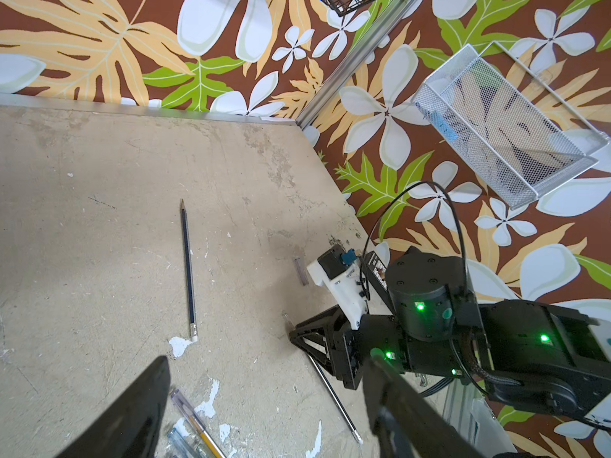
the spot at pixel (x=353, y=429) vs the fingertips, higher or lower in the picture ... lower
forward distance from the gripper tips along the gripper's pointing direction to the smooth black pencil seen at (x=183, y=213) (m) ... 0.277
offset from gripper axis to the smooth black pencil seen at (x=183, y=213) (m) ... left: 0.124, down: 0.065
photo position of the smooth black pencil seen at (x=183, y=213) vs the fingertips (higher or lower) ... higher
